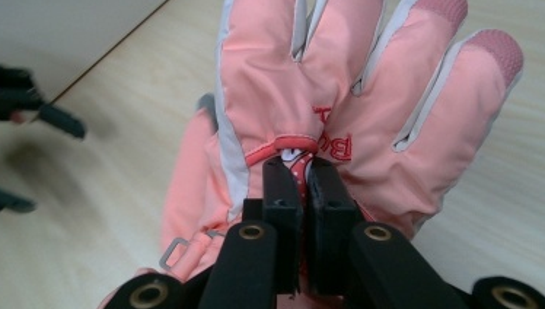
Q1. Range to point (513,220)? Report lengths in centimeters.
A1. 19.7 centimeters.

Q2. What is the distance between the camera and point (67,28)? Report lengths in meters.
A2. 0.344 meters.

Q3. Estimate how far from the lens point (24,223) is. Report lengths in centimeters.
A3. 28.9 centimeters.

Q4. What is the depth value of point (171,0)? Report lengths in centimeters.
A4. 40.3 centimeters.

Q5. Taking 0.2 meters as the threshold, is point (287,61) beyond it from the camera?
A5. No.

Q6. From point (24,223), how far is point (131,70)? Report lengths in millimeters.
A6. 189 millimeters.

